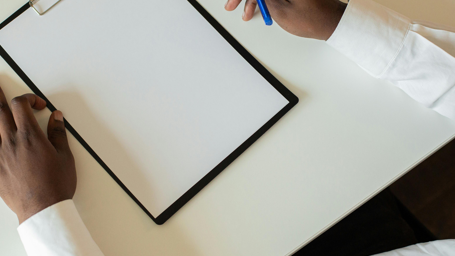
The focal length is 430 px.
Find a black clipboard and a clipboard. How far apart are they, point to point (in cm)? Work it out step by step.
Black clipboard: at (215, 24), depth ≈ 57.4 cm
Clipboard: at (142, 74), depth ≈ 54.7 cm
Difference across the image ≈ 11.6 cm
Depth difference = 57.4 - 54.7 = 2.7 cm
Distance = √(difference across the image² + depth difference²) = √(11.6² + 2.7²) = 11.9 cm
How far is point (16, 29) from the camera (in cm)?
55.9
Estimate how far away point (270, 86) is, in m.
0.56
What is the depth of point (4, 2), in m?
0.57
